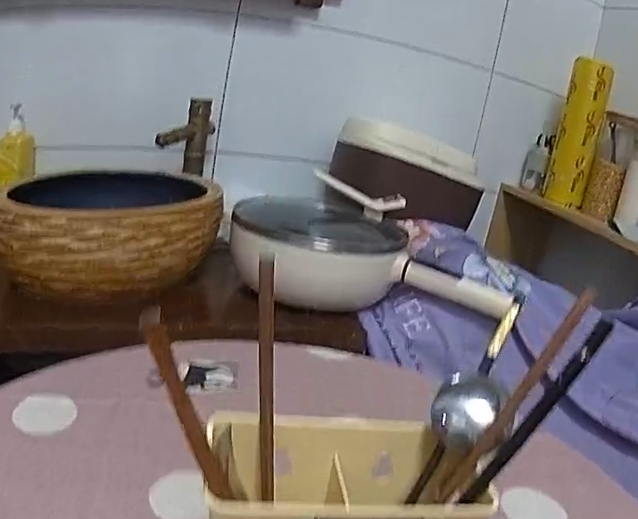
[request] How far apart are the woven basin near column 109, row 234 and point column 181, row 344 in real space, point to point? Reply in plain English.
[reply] A string stretched from the woven basin near column 109, row 234 to point column 181, row 344 would measure 17.8 cm.
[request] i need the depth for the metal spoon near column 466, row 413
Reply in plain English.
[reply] Measured from the camera, the metal spoon near column 466, row 413 is 27.9 cm away.
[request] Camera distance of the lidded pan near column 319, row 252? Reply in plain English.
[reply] Relative to the camera, the lidded pan near column 319, row 252 sits at a depth of 76.4 cm.
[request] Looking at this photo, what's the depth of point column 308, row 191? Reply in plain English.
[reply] The camera depth at point column 308, row 191 is 120.8 cm.
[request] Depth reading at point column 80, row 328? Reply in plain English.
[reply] From where the picture was taken, point column 80, row 328 is about 67.7 cm away.
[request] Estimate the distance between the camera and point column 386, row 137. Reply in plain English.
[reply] Measured from the camera, point column 386, row 137 is 99.8 cm away.
